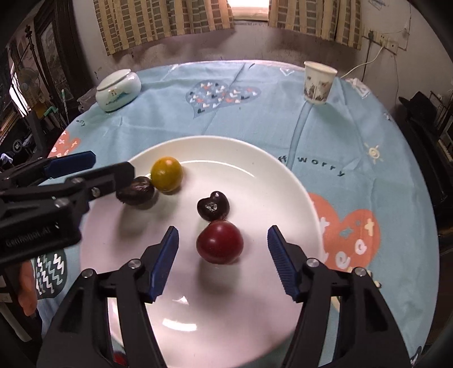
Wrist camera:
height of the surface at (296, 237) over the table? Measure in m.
It's 0.018 m up.
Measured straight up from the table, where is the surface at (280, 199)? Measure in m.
It's 0.019 m up.
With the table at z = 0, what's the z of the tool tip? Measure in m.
The drop is 0.052 m.
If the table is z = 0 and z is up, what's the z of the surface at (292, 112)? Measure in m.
Its height is 0.000 m.
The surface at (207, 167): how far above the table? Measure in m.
It's 0.015 m up.
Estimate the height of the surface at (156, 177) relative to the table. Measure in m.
It's 0.038 m up.
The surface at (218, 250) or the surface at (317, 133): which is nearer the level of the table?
It's the surface at (317, 133).
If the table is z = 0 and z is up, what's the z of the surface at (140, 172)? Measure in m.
Its height is 0.026 m.
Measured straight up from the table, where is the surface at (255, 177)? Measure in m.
Its height is 0.017 m.
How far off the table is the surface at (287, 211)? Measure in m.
It's 0.018 m up.
